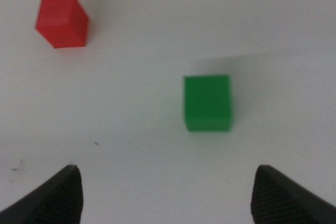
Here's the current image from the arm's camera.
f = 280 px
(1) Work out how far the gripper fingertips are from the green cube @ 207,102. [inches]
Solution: 7.4
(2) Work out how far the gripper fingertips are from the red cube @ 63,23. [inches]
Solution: 12.3
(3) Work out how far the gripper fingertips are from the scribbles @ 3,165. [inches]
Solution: 13.0
